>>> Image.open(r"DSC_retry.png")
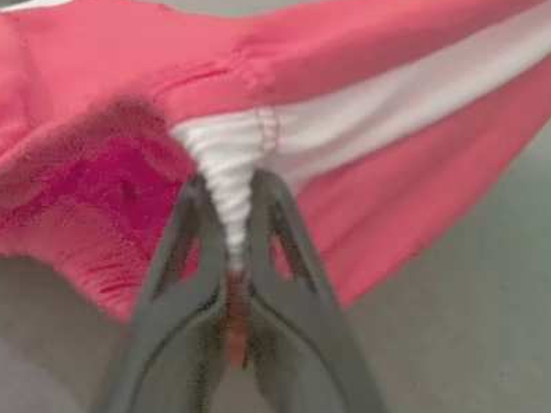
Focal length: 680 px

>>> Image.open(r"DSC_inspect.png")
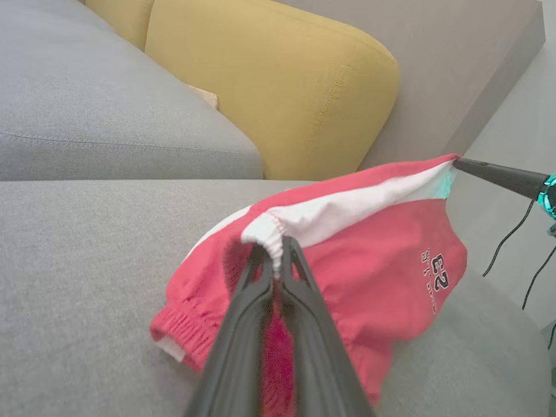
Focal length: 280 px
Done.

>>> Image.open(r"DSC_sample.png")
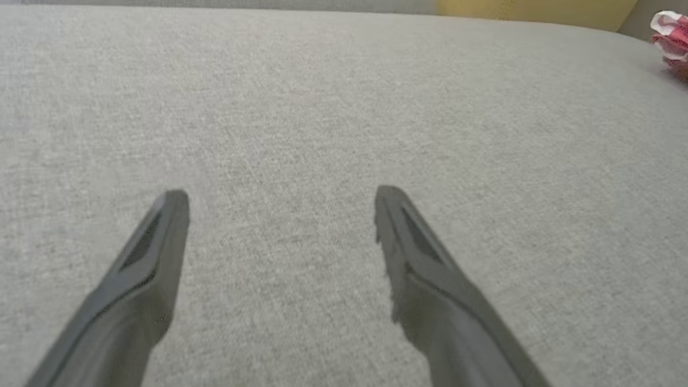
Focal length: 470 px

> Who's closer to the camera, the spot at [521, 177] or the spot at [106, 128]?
spot at [106, 128]
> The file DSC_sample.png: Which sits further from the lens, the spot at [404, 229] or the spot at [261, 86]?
spot at [261, 86]
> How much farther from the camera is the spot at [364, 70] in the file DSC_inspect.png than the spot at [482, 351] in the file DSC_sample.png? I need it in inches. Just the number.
23.8
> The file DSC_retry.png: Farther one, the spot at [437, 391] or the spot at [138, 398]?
spot at [437, 391]
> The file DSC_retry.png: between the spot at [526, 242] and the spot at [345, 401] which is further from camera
spot at [526, 242]
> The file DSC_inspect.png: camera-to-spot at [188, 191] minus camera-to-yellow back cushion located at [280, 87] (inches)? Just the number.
-16.0
